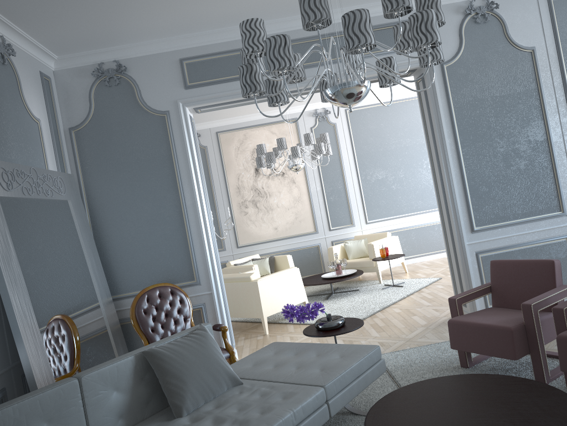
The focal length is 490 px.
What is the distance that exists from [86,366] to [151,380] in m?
0.97

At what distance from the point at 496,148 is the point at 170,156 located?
2712 millimetres

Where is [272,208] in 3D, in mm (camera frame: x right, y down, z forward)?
(-169, 69, 7678)

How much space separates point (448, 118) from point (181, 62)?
2.25m

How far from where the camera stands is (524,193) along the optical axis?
4.12m

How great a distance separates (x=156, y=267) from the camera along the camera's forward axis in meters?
4.00

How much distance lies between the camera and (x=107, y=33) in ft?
12.0

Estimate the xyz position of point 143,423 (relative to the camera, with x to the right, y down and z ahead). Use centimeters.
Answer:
(-65, 101, 227)

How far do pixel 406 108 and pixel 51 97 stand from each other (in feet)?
18.0

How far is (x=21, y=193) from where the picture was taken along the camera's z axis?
2.95 metres

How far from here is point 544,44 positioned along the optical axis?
13.6 ft

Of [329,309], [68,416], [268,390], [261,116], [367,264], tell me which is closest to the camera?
[68,416]

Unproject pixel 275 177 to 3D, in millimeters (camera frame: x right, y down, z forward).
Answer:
(-126, -416, 7687)

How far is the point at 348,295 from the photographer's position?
241 inches

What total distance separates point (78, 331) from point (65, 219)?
2.69 feet

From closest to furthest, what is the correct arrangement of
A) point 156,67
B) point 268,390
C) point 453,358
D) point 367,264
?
point 268,390, point 453,358, point 156,67, point 367,264

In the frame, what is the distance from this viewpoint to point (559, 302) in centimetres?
295

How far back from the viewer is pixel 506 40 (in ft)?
13.5

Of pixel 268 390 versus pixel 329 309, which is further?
pixel 329 309

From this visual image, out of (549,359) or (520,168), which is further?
(520,168)

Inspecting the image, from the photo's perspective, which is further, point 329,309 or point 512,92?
point 329,309

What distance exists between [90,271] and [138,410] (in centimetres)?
162

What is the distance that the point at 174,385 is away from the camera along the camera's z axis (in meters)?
2.29
